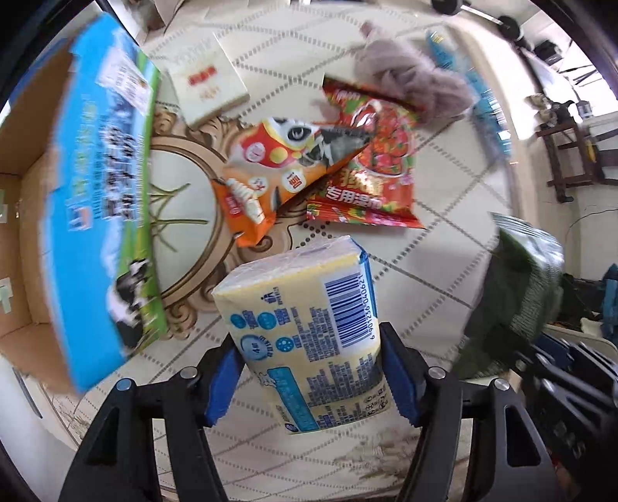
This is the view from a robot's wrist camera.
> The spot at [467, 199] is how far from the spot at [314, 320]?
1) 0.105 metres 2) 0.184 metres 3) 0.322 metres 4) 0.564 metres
2
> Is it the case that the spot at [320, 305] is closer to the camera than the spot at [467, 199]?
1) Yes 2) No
1
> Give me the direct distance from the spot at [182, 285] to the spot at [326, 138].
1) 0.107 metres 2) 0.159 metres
2
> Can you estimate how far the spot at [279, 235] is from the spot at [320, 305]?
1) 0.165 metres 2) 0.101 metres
2
